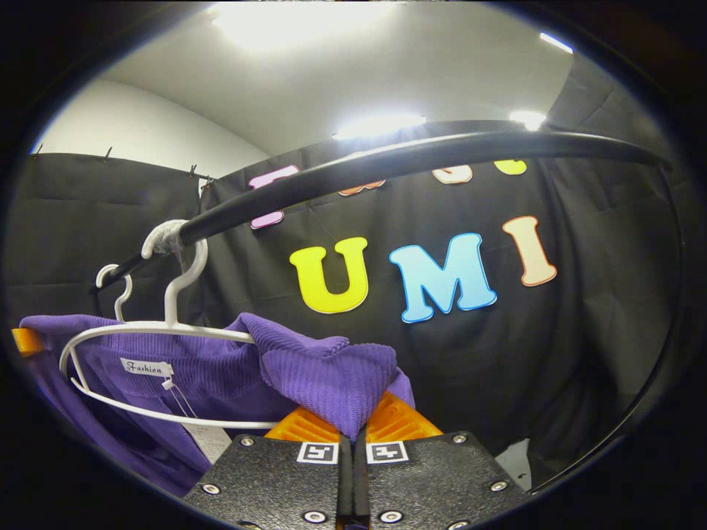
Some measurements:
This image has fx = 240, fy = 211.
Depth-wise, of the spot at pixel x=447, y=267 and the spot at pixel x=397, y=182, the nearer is the spot at pixel x=447, y=267.
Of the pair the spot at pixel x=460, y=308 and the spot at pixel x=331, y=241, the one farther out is the spot at pixel x=331, y=241.
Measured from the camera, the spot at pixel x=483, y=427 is 67.1cm away.
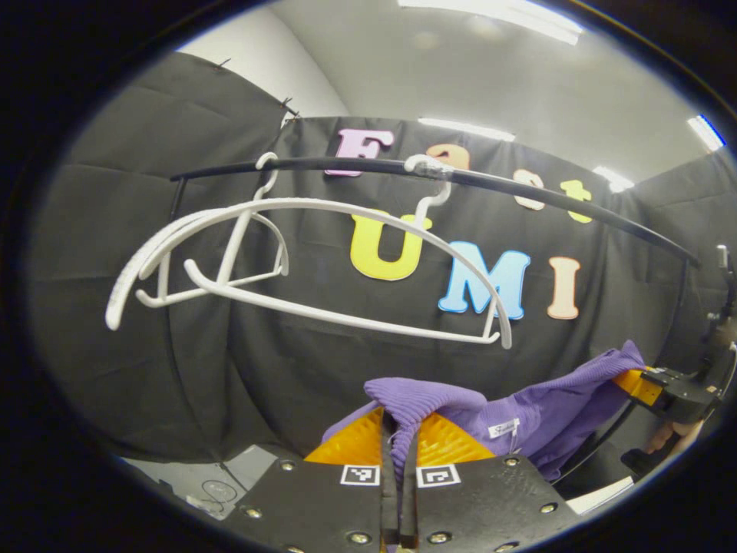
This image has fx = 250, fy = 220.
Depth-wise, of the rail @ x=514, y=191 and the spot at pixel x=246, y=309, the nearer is the rail @ x=514, y=191.
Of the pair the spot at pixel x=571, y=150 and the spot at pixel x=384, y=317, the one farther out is the spot at pixel x=571, y=150.
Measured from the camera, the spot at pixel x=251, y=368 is 94.9cm away.
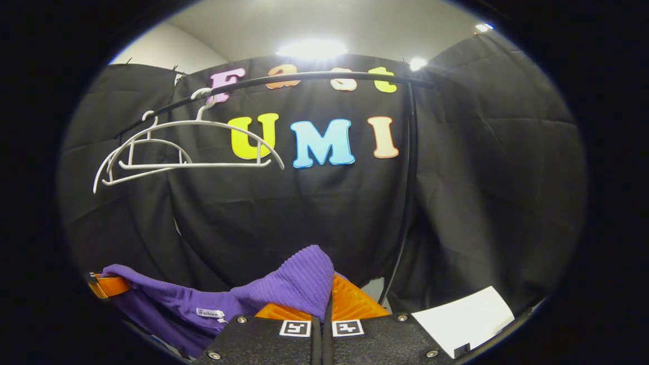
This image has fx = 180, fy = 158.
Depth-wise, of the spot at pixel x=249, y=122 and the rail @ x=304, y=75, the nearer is the rail @ x=304, y=75.
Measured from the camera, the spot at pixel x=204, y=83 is 98.9cm away.
